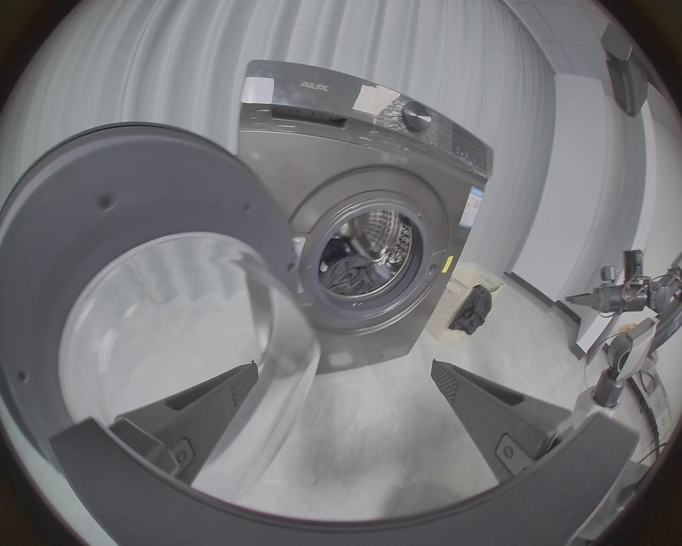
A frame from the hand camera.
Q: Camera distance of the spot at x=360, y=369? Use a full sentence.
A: The estimated depth of the spot at x=360, y=369 from the camera is 68.2 centimeters.
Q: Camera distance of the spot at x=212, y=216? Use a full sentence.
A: The estimated depth of the spot at x=212, y=216 from the camera is 13.6 centimeters.
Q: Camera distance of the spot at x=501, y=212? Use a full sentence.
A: The estimated depth of the spot at x=501, y=212 from the camera is 126.8 centimeters.
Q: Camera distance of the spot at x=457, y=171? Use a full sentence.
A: The estimated depth of the spot at x=457, y=171 from the camera is 34.7 centimeters.
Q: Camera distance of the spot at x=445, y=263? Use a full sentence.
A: The estimated depth of the spot at x=445, y=263 from the camera is 49.8 centimeters.
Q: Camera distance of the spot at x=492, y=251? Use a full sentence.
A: The estimated depth of the spot at x=492, y=251 from the camera is 151.8 centimeters.
